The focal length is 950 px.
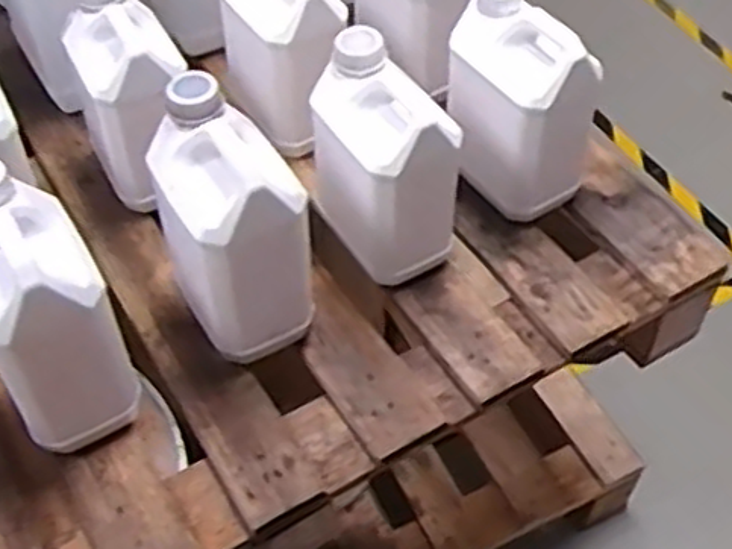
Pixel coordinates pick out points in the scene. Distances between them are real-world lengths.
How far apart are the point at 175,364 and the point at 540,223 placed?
444 mm

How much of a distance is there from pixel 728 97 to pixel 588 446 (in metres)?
1.17

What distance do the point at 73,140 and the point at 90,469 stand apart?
1.565 feet

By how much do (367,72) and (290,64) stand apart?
0.16 meters

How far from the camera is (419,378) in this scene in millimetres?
981

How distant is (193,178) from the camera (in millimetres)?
874

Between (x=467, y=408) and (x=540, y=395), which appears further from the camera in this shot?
(x=540, y=395)

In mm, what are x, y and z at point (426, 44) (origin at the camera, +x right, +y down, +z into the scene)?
(73, -276, 1142)

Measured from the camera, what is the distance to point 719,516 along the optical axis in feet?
4.99

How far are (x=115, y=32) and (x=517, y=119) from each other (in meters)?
0.44

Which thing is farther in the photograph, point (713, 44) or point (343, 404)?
point (713, 44)

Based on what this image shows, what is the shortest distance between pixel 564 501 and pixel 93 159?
0.88 m

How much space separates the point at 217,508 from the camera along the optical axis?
0.90m

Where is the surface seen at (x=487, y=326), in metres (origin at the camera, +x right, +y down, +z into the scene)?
(0.128, 0.055, 1.010)

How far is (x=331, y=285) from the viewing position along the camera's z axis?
1.04 metres

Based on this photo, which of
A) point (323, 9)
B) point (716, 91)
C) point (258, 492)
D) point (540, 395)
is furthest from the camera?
point (716, 91)

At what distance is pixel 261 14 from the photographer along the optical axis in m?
1.07

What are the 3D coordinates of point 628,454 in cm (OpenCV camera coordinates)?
(41.8, 28.6, 153.0)

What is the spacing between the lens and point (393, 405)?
0.95 metres

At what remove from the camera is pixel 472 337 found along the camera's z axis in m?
1.00

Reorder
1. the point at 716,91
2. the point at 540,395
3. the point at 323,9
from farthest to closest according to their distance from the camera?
the point at 716,91 > the point at 540,395 > the point at 323,9

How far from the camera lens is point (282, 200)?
82.0 cm

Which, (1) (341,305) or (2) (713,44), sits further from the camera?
(2) (713,44)
